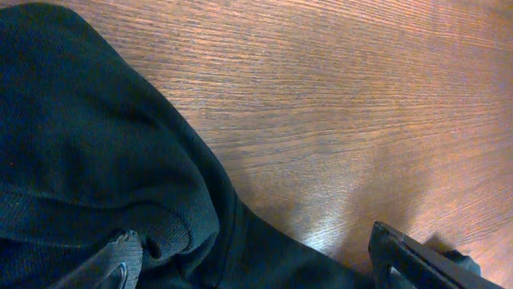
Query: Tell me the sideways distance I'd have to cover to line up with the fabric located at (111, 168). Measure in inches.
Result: 2.4 inches left
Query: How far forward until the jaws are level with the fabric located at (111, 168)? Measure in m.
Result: 0.024 meters
